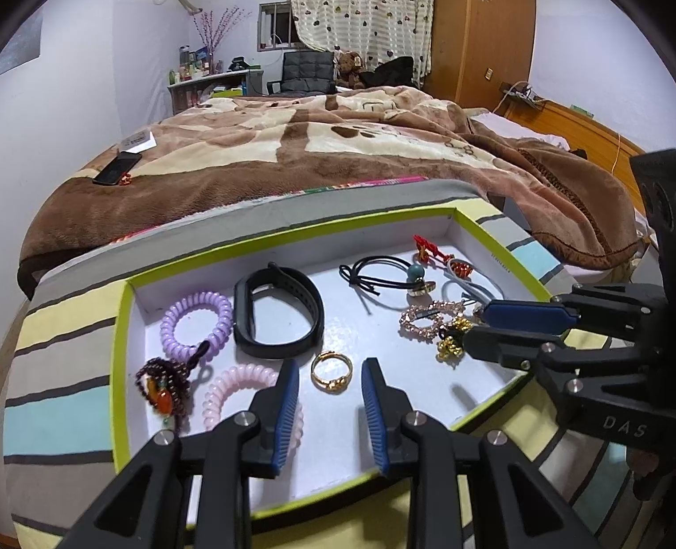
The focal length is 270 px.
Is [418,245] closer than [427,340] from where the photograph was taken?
No

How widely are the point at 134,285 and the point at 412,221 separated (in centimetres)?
21.9

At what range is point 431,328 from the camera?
0.167 metres

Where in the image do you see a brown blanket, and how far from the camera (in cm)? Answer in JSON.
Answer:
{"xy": [333, 160], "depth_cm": 53.7}

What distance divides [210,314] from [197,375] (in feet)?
0.146

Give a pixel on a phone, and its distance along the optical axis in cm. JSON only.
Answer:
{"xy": [118, 168], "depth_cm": 48.8}

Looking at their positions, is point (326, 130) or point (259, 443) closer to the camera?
point (259, 443)

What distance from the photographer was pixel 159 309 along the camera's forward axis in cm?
15.9

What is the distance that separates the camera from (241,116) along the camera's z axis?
31.29 inches

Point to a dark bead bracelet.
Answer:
[164, 384]

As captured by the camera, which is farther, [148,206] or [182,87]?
[182,87]

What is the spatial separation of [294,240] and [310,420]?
11.8cm

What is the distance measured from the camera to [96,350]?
13.1cm

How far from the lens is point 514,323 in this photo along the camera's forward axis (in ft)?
0.445

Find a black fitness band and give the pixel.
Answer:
[279,320]

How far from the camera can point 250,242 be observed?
0.174 metres

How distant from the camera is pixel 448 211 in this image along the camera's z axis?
0.234 metres

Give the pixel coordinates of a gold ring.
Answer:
(331, 374)

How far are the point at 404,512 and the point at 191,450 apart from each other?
99mm

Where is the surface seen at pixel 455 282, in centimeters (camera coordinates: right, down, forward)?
(9.4, 0.5, 20.4)

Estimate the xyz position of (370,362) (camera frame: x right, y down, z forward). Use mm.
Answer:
(14, 38, 114)

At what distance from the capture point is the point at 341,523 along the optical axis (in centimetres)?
8.3
